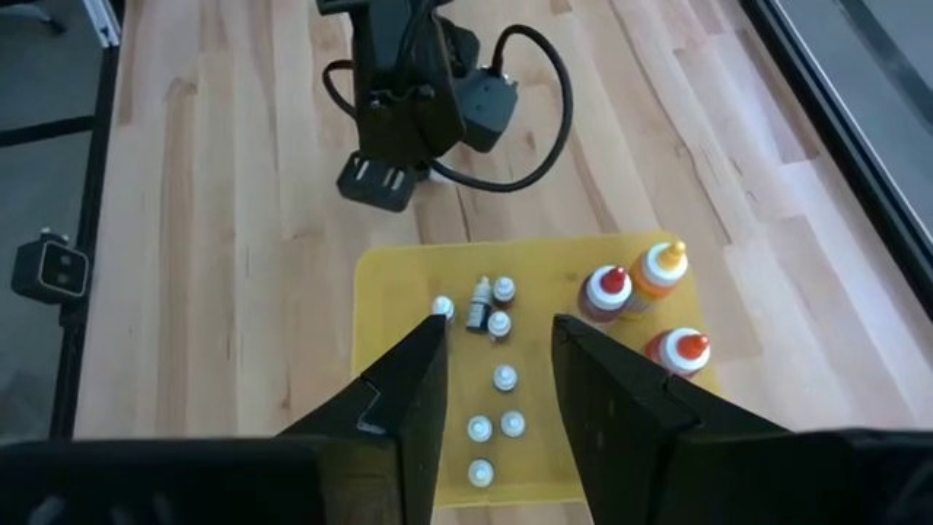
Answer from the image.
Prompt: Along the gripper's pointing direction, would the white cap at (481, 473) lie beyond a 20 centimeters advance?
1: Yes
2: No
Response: 2

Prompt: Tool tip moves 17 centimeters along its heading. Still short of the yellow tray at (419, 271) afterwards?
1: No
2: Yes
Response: 2

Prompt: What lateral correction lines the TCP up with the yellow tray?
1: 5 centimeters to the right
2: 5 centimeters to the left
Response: 2

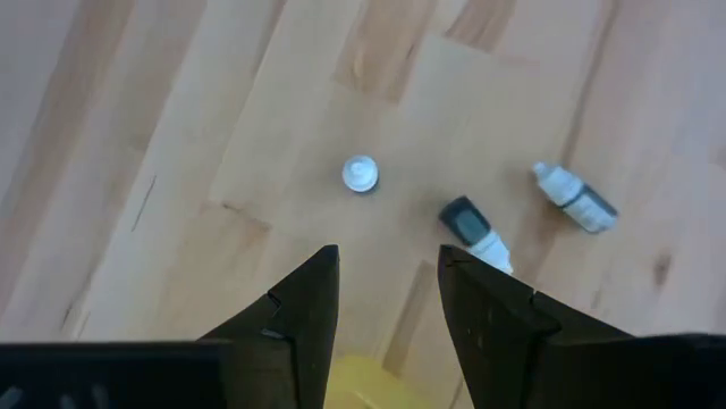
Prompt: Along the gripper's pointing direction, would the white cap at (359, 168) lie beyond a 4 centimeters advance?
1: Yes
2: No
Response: 1

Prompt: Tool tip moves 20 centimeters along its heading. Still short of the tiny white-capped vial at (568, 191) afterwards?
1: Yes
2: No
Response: 2

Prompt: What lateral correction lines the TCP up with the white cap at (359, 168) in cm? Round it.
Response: 1 centimeter to the left.

